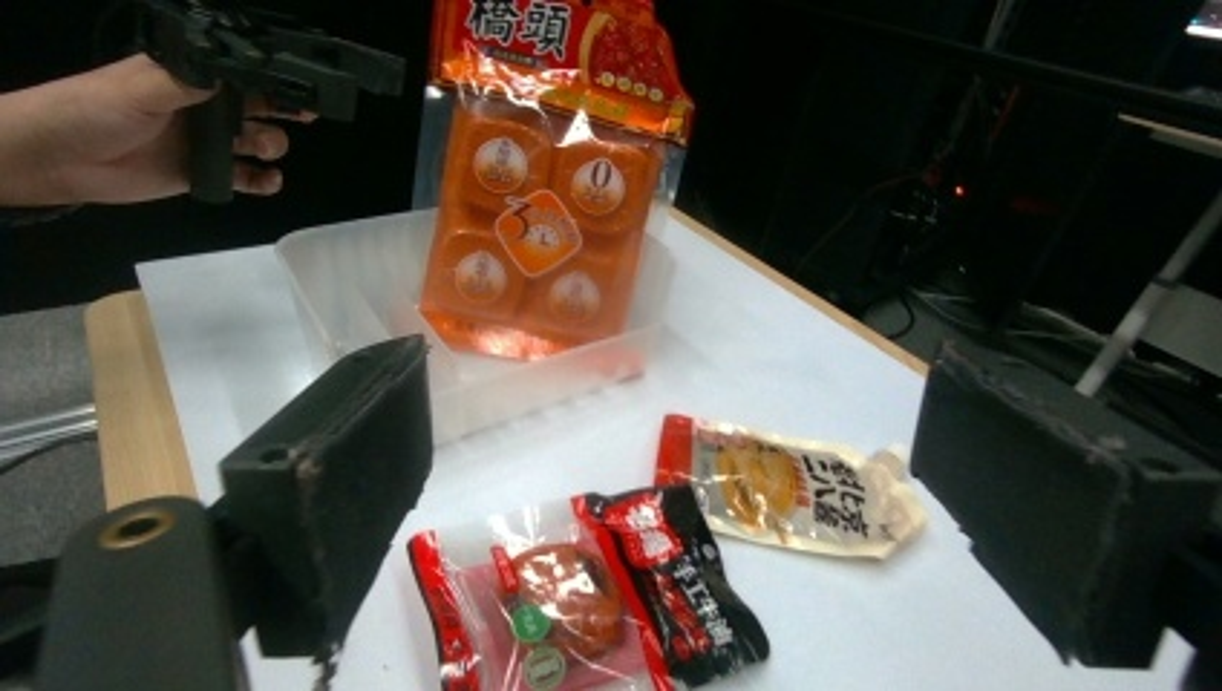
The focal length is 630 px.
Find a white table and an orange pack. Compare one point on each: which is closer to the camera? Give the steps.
White table: at (808, 346), depth ≈ 53.0 cm
Orange pack: at (540, 217), depth ≈ 43.6 cm
Compare the depths: 43.6 < 53.0
Answer: orange pack
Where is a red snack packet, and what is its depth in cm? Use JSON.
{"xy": [557, 606], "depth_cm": 28.5}
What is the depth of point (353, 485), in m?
0.070
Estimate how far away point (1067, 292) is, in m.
1.734
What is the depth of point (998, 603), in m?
0.341
